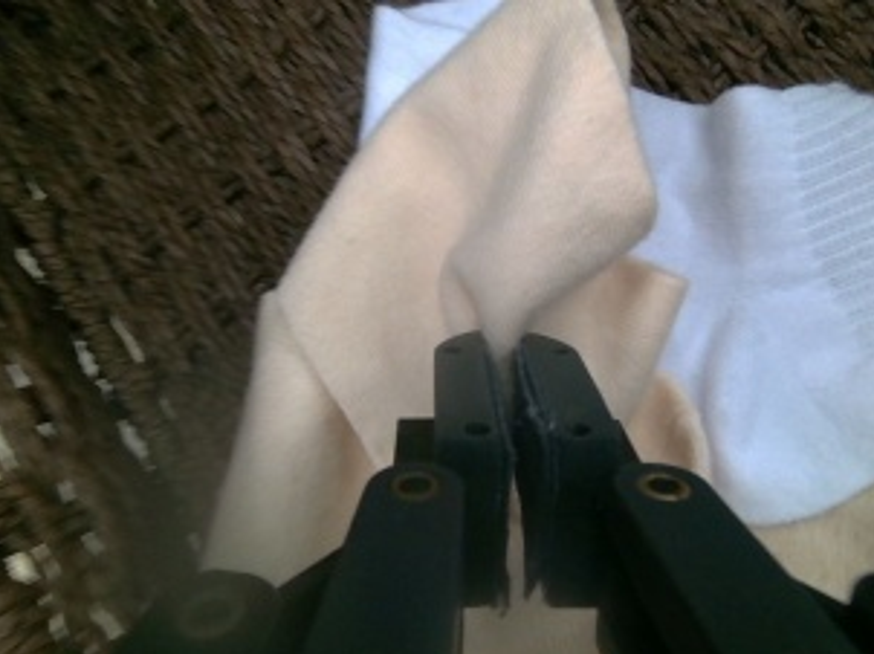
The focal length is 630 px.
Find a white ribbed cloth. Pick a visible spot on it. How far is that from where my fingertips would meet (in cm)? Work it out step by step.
Where the fingertips would meet: pixel (494, 383), depth: about 11.2 cm
White ribbed cloth: pixel (858, 227), depth: about 11.9 cm
Ahead = object depth - fingertip depth = 11.9 - 11.2 = 0.7 cm
Right of the fingertips: about 7.0 cm
Down from the fingertips: about -2.9 cm
Distance = sqrt(ahead^2 + right^2 + down^2) = sqrt(0.7^2 + 7.0^2 + (-2.9)^2) = 7.6 cm
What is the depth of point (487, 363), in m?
0.099
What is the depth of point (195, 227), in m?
0.159
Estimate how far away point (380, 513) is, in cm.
6.7
